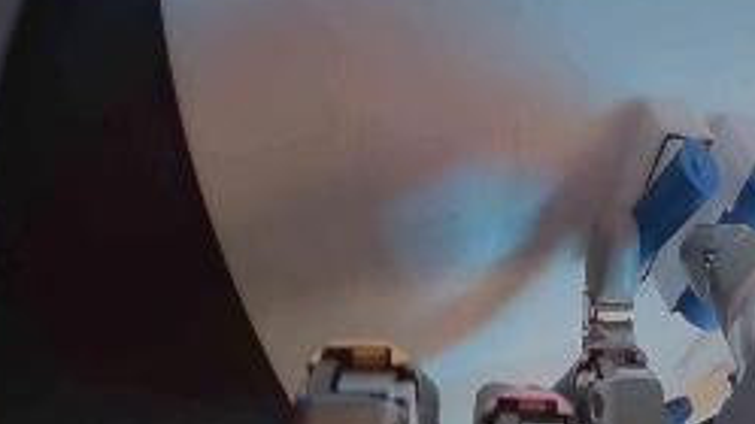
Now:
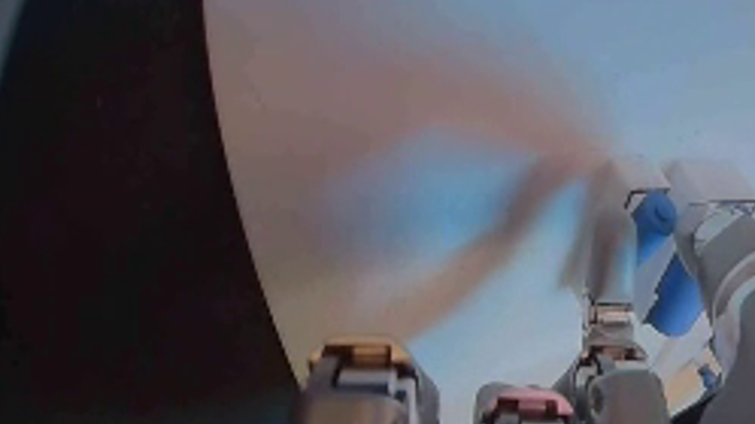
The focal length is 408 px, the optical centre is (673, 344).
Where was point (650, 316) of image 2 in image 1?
[685, 300]
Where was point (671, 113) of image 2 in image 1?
[722, 52]
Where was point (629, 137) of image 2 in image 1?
[671, 74]
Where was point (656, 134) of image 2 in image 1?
[703, 76]
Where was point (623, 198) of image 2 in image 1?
[661, 144]
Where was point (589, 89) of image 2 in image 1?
[626, 1]
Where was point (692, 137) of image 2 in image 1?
[745, 88]
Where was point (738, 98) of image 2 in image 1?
out of view
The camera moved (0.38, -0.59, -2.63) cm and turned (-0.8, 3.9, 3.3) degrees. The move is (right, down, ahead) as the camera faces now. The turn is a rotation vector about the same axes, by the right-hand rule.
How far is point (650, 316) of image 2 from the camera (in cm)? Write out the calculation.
Match in image 1: (685, 300)
Lens distortion: too large to triangulate
Estimated depth: about 19.0 cm
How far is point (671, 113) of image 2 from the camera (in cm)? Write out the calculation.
Match in image 1: (722, 52)
Lens distortion: too large to triangulate
Estimated depth: about 13.2 cm
